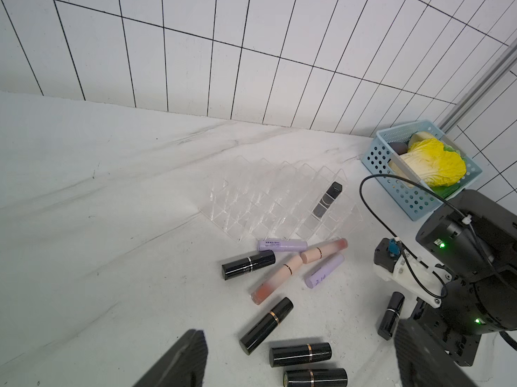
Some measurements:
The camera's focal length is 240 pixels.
Q1. Would the organizer at x=262, y=199 be described as being to the right of the gripper?
A1. no

Q2. Does the pale lilac plastic tube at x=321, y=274 fall outside a 0.1 meters radius around the gripper's fingertips?
A2. yes

Q3. If the pale lilac plastic tube were slid to the organizer at x=262, y=199, which way would it move in the image, down or up?
A3. up

